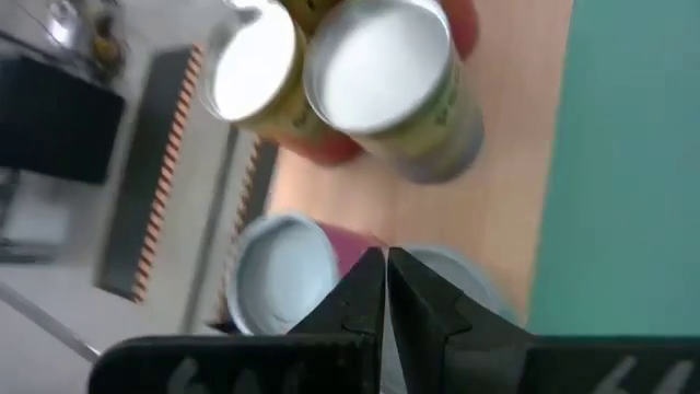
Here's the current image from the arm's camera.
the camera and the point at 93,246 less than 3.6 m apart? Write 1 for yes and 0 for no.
1

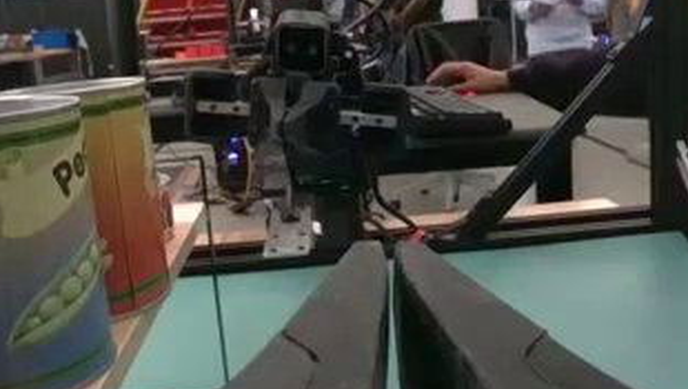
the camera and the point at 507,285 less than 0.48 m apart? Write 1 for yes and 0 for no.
0

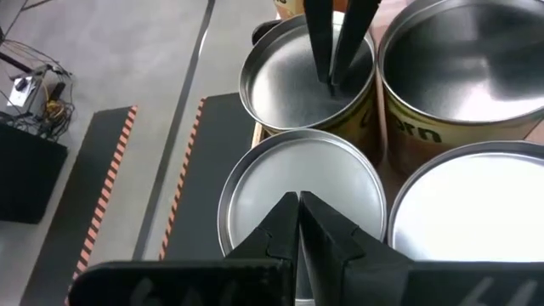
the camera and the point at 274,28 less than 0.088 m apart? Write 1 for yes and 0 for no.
0

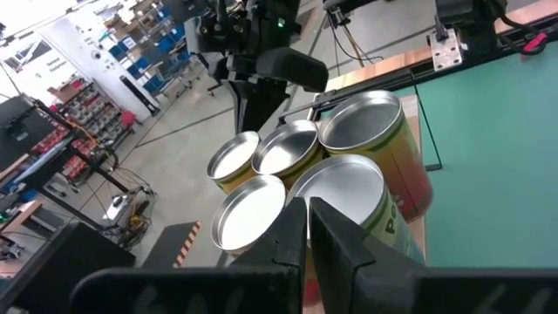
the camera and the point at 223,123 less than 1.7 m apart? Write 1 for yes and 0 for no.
0

